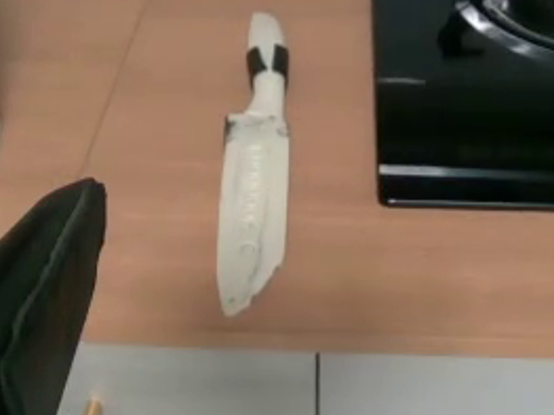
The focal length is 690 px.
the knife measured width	1.5 inches.
